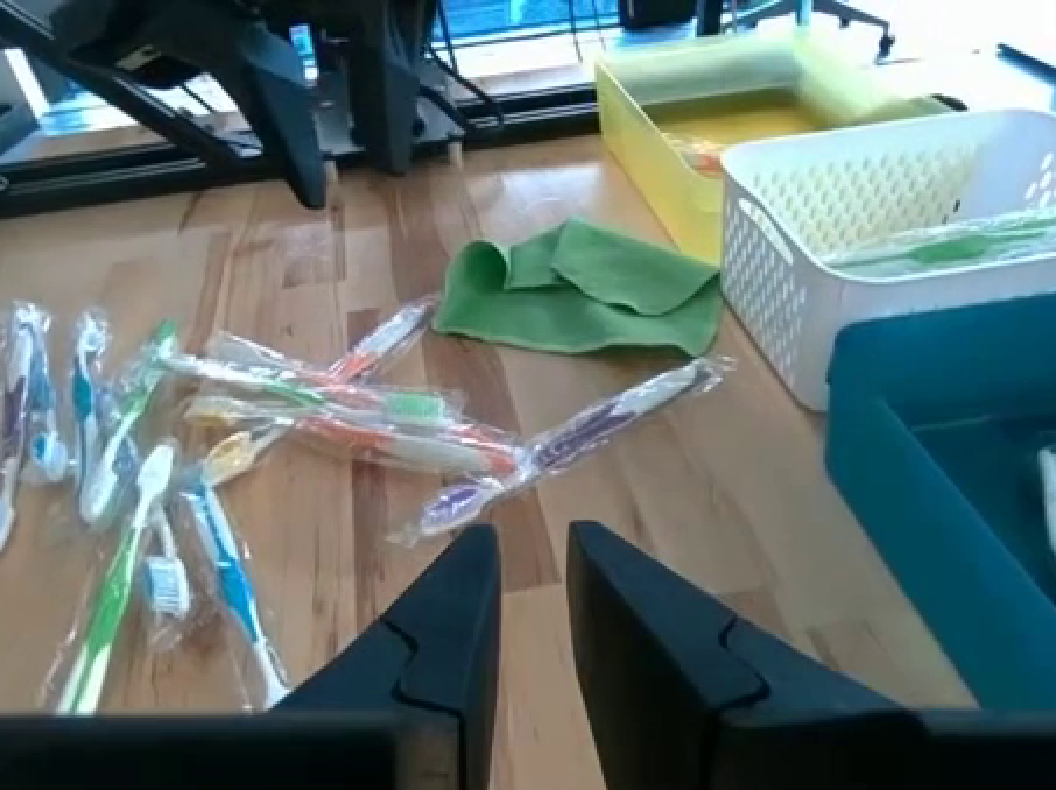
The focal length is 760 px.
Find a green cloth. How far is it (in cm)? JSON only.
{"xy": [583, 290], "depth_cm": 46.1}
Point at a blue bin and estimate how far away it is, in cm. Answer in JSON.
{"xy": [961, 383], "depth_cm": 34.9}
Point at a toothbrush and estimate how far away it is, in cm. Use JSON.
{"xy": [92, 665], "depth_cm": 29.8}
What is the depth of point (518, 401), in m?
0.407
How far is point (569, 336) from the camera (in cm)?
44.1
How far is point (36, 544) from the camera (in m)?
0.358
